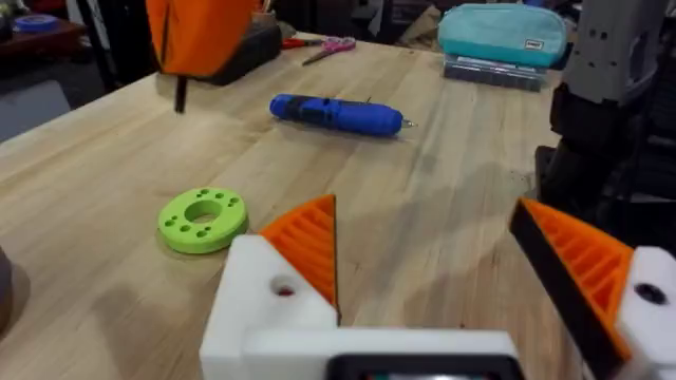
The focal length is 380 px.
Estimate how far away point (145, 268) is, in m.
0.36
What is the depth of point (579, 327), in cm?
15.8
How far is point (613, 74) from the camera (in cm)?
34.3
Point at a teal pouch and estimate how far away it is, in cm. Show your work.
Pixel: (512, 33)
Edge pixels: (440, 22), (565, 40)
Size in pixels = √((565 − 440)² + (40 − 22)²) = 126 px
Real size ≈ 23.1 cm
Depth = focal length × real size / size in pixels = 380 × 23.1 / 126 = 69.7 cm
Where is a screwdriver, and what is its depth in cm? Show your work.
Pixel: (372, 119)
Edge pixels: (271, 104), (414, 125)
Size in pixels = √((414 − 271)² + (125 − 104)²) = 145 px
Real size ≈ 22.4 cm
Depth = focal length × real size / size in pixels = 380 × 22.4 / 145 = 58.7 cm
